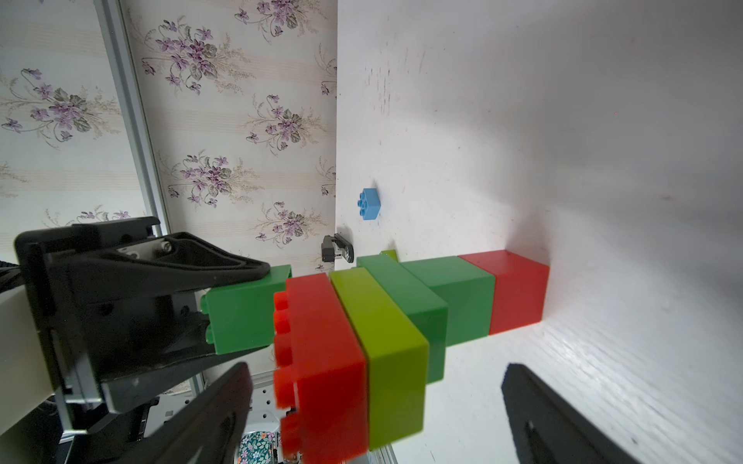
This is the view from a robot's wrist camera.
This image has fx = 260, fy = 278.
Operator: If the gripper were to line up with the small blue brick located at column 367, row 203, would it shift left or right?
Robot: Left.
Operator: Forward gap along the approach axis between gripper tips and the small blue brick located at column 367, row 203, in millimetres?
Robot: 280 millimetres.
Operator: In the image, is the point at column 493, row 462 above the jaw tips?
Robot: No.
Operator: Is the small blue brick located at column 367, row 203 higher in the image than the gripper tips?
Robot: Yes.
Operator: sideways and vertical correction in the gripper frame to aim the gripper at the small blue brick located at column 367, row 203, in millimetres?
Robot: Left 12 millimetres; down 45 millimetres.
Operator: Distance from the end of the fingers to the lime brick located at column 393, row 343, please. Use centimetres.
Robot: 2.6 centimetres.
